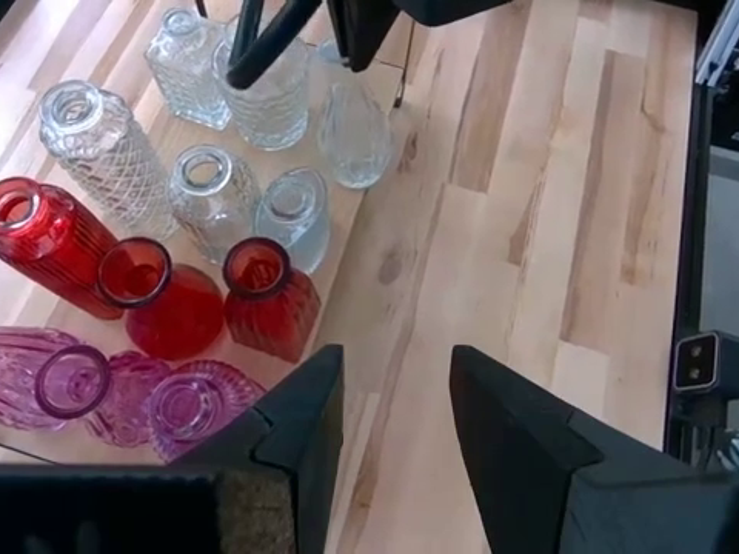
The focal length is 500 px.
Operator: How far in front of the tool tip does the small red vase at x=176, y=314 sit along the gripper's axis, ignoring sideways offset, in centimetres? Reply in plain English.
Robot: The approach depth from the fingertips to the small red vase at x=176, y=314 is about 19.5 centimetres.
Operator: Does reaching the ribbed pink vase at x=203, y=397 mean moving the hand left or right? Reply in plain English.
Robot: In the photo, the ribbed pink vase at x=203, y=397 is found to the left of the gripper.
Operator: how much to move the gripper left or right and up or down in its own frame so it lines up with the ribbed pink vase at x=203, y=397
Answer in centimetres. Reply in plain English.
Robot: The alignment correction needed for the ribbed pink vase at x=203, y=397 in gripper coordinates is 8.6 centimetres left and 8.0 centimetres down.
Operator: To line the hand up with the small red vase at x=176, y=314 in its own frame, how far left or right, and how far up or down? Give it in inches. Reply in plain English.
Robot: To line the gripper up with the small red vase at x=176, y=314 in its own frame, it should move 5.0 inches left and 2.9 inches down.
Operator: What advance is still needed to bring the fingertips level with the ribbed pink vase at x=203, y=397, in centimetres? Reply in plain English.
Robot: Projected onto the approach axis, the distance from the fingertips to the ribbed pink vase at x=203, y=397 comes to 11.1 centimetres.
